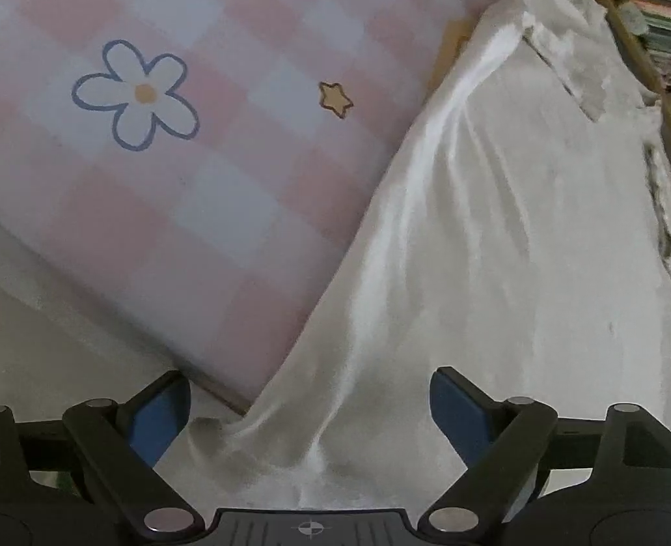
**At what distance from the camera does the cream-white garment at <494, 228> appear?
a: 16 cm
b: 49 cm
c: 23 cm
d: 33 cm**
c: 23 cm

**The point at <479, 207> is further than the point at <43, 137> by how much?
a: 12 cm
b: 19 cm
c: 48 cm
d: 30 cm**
a: 12 cm

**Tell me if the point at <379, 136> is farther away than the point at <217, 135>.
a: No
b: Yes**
b: Yes

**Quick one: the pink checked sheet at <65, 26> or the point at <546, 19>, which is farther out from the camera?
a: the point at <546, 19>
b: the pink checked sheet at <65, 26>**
a: the point at <546, 19>

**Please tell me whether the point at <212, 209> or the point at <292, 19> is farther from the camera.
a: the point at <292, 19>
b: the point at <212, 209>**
a: the point at <292, 19>

